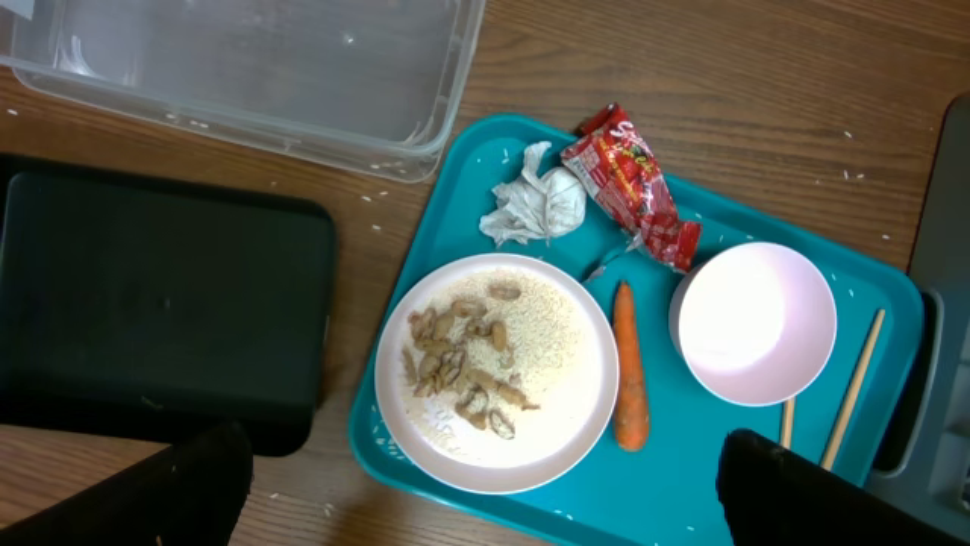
### Does the end effector need a leftward or rightward shift to align with the flat black tray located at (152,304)?
Left.

### right shift needed to reach the white tissue?
Yes.

### Relative to my fingertips, how far to the side is the red wrapper? No need to be exact.
Right by 0.11 meters.

### For the chopsticks, what's the left/right correction for the gripper? No need to be exact.
Right by 0.31 meters.

### Work out how far the plate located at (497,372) is from the camera's viewpoint. No need to be exact.
0.38 meters.

### I want to know how far the chopsticks is from the camera. No need to be exact.
0.41 meters.

### How far away along the pointing direction is the flat black tray from the gripper fingertips? No need to be exact.
0.26 meters.

